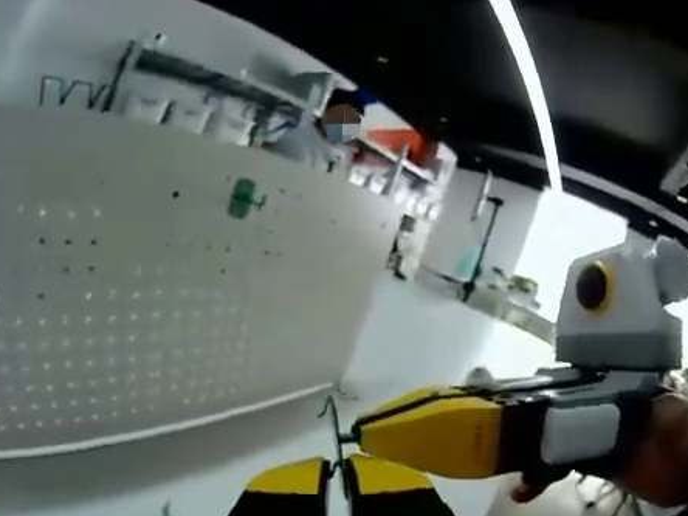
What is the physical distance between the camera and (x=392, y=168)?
3853 mm

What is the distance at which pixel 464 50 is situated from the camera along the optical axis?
8.219ft

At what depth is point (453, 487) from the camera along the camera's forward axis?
1.309 feet

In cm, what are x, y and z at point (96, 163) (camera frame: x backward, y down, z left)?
(-21.9, -9.1, 21.1)

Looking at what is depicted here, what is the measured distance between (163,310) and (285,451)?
0.848ft

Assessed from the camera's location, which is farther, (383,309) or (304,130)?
(304,130)

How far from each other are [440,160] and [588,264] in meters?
5.25

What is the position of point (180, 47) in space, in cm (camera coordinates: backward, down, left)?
(-206.4, -179.6, 129.2)

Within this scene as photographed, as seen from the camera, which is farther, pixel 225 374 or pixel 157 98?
pixel 157 98

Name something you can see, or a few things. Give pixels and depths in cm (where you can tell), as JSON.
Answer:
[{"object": "green plate", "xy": [244, 202], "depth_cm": 34.9}, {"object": "white pegboard", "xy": [126, 296], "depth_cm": 27.7}, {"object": "thin wire hook", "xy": [335, 428]}]

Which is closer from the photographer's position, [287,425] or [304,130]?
[287,425]

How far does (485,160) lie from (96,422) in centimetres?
607.8

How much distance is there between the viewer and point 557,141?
3485mm

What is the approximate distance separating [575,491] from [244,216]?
2393mm

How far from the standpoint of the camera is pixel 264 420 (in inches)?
17.64

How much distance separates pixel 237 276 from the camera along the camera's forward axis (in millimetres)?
376

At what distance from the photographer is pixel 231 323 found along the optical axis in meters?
0.39

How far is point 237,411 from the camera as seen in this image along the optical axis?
1.451 feet
